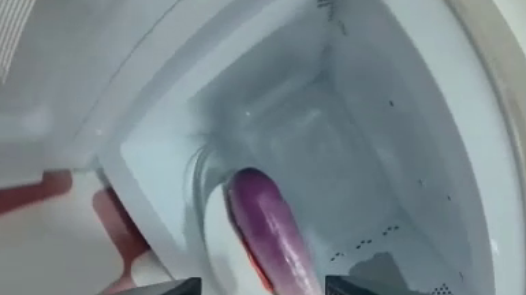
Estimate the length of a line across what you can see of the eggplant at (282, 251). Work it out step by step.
Real span: about 4.1 cm
Edge pixels: (257, 264), (303, 241)
Span in pixels = sqrt((303 - 257)^2 + (264 - 241)^2) = 51 px
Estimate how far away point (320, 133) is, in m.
0.32
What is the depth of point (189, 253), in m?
0.14
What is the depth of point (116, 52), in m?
0.07
